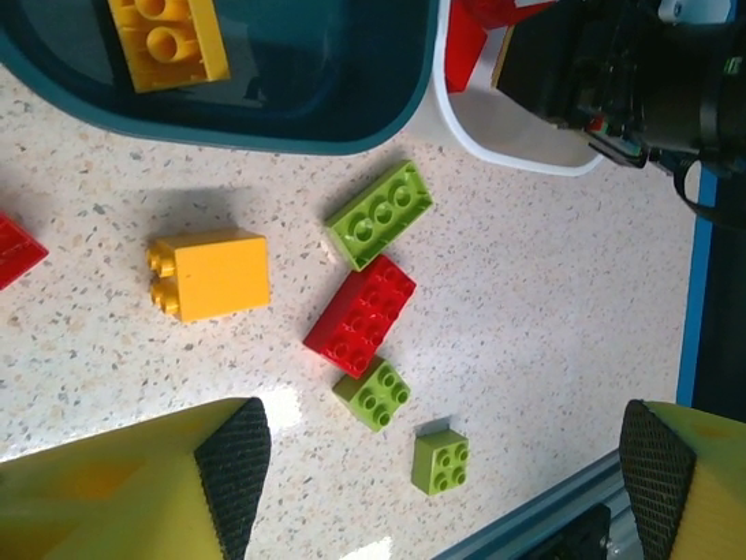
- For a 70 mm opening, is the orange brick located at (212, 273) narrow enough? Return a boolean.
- True
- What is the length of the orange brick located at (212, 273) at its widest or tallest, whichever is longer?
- 51 mm
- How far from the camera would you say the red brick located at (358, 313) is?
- 288 mm
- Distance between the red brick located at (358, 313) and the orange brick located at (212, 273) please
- 88 mm
